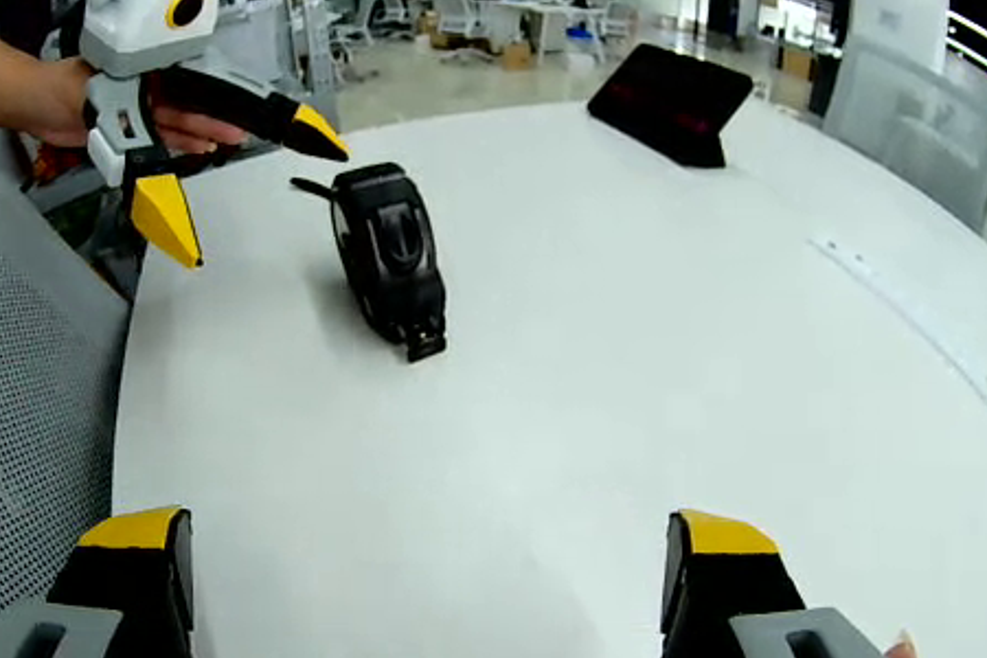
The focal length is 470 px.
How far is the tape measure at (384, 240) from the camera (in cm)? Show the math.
Actual size ≈ 11.3 cm
Endpoints: (348, 172), (443, 350)
Size in pixels = √((443 - 348)² + (350 - 172)²) = 202 px
Distance from the camera = focal length · actual size / size in pixels = 470 · 11.3 / 202 = 26.3 cm
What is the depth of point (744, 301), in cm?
27.1
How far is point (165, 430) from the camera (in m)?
0.21
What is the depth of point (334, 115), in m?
1.01
